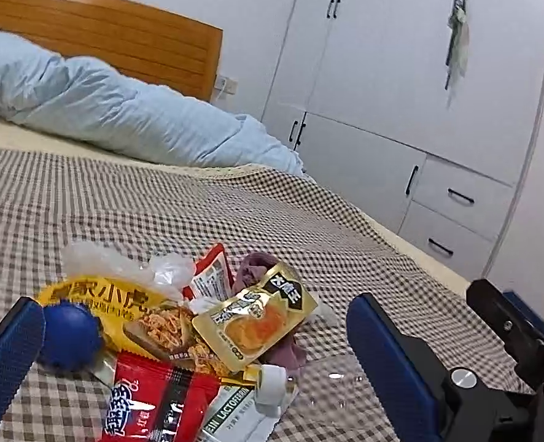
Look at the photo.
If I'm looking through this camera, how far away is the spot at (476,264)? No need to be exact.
around 124 cm
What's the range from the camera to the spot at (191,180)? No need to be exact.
around 89 cm
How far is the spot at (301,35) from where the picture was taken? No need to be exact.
around 214 cm
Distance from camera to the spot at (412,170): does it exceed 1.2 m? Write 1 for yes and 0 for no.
1
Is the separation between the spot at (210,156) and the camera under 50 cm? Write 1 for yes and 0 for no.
0
